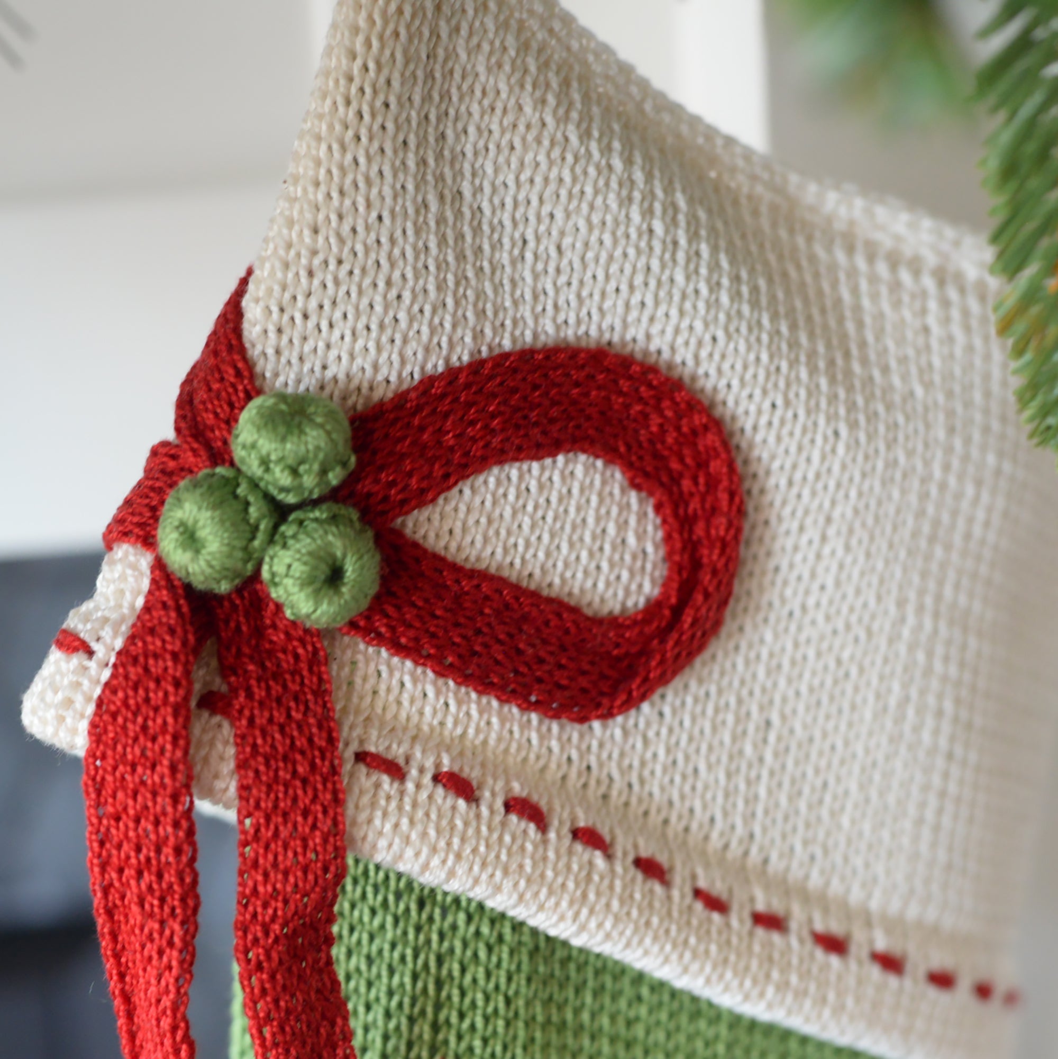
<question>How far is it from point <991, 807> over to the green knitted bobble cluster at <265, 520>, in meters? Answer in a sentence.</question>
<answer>A string stretched from point <991, 807> to the green knitted bobble cluster at <265, 520> would measure 0.207 m.</answer>
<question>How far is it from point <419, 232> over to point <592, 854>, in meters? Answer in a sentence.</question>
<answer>A string stretched from point <419, 232> to point <592, 854> would measure 0.128 m.</answer>
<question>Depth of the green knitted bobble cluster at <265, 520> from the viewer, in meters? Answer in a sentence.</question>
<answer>The picture puts the green knitted bobble cluster at <265, 520> at a depth of 0.255 m.</answer>
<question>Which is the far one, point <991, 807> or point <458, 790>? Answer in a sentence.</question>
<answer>Between point <991, 807> and point <458, 790>, the one lying at greater depth is point <991, 807>.</answer>
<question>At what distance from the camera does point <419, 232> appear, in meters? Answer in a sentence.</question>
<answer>Point <419, 232> lies at roughly 0.270 m from the camera.</answer>
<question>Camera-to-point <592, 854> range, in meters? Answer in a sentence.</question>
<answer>Point <592, 854> has a depth from the camera of 0.290 m.</answer>
